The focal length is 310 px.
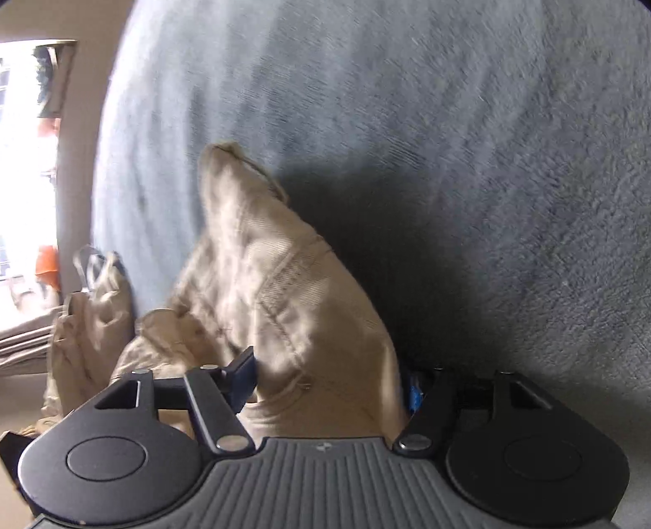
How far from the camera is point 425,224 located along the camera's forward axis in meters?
0.107

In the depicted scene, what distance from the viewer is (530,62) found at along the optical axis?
0.231ft

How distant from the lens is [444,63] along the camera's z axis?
0.297 feet

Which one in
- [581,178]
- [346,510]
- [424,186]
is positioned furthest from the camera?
[424,186]

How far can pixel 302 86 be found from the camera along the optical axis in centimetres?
13.5

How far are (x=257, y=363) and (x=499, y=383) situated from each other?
0.087 m

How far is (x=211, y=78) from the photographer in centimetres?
18.7

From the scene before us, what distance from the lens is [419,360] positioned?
0.370 feet

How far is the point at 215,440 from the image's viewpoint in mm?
59

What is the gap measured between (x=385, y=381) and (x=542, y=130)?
9.6 centimetres

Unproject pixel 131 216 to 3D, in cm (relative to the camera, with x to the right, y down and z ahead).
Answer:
(-24.0, -6.4, 34.3)

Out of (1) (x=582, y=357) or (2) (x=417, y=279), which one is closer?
(1) (x=582, y=357)

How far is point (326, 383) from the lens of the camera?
10.8 cm

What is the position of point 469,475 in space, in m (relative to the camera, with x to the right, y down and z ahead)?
(0.027, 0.038, 0.045)

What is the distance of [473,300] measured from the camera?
9.9cm

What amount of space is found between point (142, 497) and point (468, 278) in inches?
4.19

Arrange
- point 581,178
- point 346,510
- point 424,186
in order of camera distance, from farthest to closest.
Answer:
1. point 424,186
2. point 581,178
3. point 346,510

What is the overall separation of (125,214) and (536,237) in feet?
1.439

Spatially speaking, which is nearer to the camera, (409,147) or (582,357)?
(582,357)

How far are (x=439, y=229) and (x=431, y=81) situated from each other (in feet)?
0.176

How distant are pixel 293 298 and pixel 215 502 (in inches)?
2.96

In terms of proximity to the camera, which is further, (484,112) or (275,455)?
(484,112)

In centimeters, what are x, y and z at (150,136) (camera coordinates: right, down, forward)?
(-17.7, -13.3, 27.4)
